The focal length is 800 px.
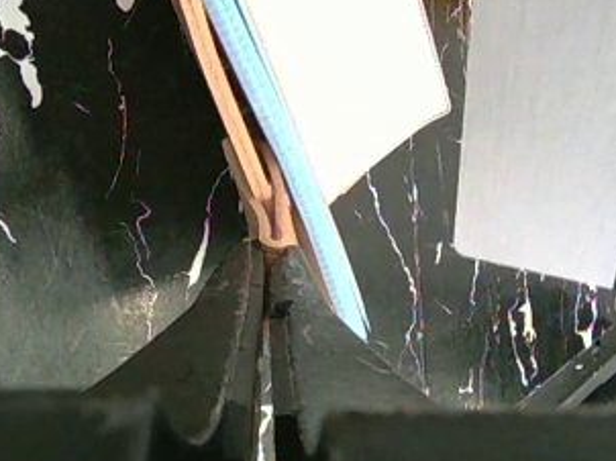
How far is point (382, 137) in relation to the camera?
244 mm

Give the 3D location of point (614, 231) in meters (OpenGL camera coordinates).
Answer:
(0.063, 0.000, -0.167)

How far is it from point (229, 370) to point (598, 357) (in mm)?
382

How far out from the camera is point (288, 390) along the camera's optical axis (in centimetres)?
8.2

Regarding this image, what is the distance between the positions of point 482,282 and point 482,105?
181 mm

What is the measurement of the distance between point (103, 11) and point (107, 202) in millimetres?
48

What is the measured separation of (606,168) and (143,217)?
113 mm

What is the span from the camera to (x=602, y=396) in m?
0.439

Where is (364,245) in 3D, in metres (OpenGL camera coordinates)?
(0.019, -0.005, -0.275)

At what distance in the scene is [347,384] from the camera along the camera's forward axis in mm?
85

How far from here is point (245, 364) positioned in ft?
0.299

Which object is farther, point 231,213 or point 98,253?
point 231,213

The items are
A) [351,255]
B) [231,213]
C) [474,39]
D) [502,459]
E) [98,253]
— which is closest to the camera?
[502,459]

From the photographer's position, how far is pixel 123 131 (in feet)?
0.651

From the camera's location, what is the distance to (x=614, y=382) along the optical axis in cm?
44.9

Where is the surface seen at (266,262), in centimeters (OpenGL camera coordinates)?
(-0.7, -0.5, -13.4)

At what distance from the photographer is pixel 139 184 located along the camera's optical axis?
0.205m

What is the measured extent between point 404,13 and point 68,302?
12.8 centimetres

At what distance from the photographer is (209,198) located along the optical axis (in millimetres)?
222

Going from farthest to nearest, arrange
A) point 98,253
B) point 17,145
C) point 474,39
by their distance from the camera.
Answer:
point 98,253
point 17,145
point 474,39

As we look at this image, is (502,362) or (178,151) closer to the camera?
(178,151)

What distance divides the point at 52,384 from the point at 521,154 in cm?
12.3

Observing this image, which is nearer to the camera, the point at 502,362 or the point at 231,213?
the point at 231,213
